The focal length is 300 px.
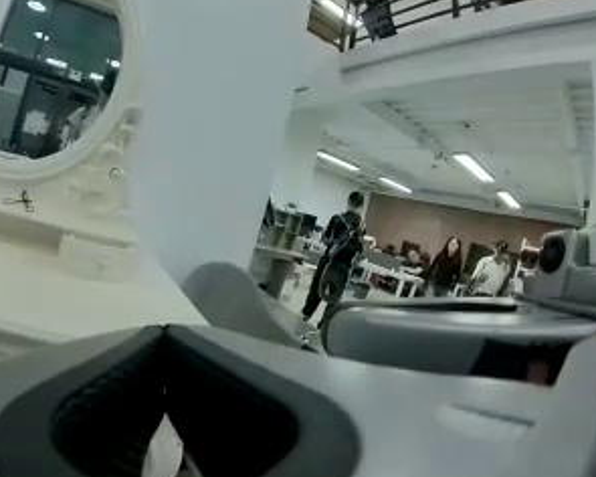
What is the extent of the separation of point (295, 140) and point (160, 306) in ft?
15.415

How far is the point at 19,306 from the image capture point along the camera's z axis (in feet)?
1.071

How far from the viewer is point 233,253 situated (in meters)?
1.027

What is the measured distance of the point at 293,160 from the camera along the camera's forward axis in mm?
5017

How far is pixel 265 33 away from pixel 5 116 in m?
0.867

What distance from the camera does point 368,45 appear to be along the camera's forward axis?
328.3cm

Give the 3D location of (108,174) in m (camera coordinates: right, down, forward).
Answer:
(-0.469, -0.153, 0.652)

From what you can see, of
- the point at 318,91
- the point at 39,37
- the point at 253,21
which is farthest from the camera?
the point at 318,91

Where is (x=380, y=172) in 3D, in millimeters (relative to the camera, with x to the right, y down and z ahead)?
(1537, -1144, 5806)

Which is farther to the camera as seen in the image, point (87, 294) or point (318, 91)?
point (318, 91)

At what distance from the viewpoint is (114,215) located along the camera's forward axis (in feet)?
2.270

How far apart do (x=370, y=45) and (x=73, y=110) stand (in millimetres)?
3578

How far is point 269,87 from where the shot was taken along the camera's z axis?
97.0 centimetres

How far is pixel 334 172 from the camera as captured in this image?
18.897 ft

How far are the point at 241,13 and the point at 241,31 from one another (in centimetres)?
6.5

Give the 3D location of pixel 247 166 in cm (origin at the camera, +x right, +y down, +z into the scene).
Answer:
(-15.6, -23.2, 98.0)

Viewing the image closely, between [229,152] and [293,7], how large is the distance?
2.040ft

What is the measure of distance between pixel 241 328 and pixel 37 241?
683mm

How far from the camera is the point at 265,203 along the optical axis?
1.068 meters

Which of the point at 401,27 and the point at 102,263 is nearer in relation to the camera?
the point at 102,263

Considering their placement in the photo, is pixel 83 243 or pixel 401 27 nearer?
pixel 83 243

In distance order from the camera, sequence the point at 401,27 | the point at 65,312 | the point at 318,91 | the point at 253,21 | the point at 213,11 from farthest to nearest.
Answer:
the point at 318,91
the point at 401,27
the point at 253,21
the point at 213,11
the point at 65,312

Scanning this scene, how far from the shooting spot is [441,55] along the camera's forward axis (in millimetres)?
2735
